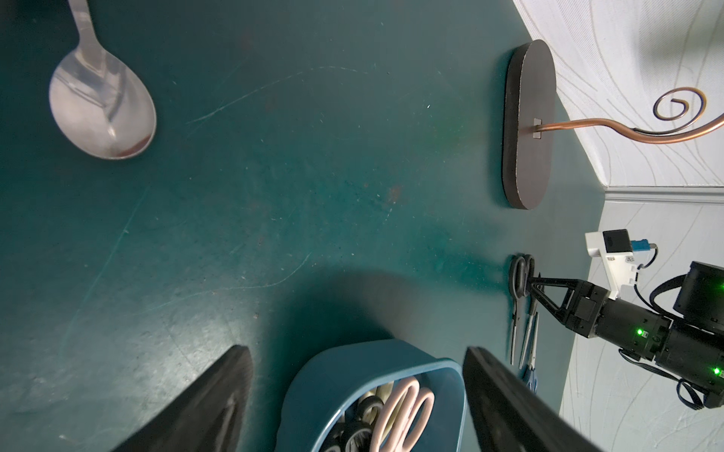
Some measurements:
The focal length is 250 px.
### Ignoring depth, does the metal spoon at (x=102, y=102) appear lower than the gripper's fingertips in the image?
No.

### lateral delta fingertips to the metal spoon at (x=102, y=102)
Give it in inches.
I'd say 4.4 in left.

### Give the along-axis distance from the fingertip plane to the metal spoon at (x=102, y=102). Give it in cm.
Approx. 5.8 cm.

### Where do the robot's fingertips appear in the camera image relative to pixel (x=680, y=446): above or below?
The robot's fingertips appear above pixel (x=680, y=446) in the camera image.

